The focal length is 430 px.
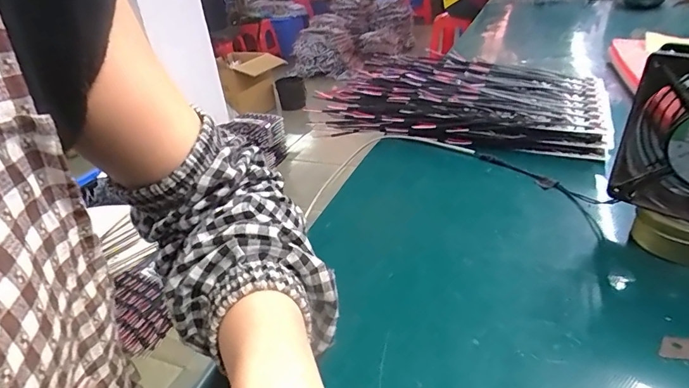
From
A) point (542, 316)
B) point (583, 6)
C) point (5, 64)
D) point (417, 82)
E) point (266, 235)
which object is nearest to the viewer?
point (5, 64)

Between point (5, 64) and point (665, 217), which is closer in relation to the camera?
point (5, 64)

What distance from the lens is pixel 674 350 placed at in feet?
0.883

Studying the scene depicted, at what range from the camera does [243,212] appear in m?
0.258

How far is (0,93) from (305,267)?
161 millimetres

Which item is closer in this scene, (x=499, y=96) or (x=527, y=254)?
(x=527, y=254)

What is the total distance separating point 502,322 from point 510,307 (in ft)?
0.051

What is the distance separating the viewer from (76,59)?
0.189 meters

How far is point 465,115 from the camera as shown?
51.8cm

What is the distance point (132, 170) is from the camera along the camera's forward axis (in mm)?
260

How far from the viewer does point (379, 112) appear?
55.8cm

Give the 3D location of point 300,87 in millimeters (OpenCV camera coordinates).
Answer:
(-272, -659, 2646)

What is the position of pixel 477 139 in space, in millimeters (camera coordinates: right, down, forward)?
(160, -66, 517)

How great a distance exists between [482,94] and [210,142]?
0.381 metres

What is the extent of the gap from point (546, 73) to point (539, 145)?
0.165 m

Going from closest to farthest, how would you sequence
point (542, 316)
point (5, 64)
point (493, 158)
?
point (5, 64) → point (542, 316) → point (493, 158)

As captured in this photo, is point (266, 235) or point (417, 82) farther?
point (417, 82)

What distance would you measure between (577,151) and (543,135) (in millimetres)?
40

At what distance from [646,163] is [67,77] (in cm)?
41.8

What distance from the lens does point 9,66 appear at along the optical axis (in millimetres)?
162

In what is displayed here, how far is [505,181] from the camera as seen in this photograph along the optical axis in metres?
0.449

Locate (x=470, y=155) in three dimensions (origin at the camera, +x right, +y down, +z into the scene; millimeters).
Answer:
(147, -45, 500)

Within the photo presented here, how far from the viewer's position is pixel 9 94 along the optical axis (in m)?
0.163
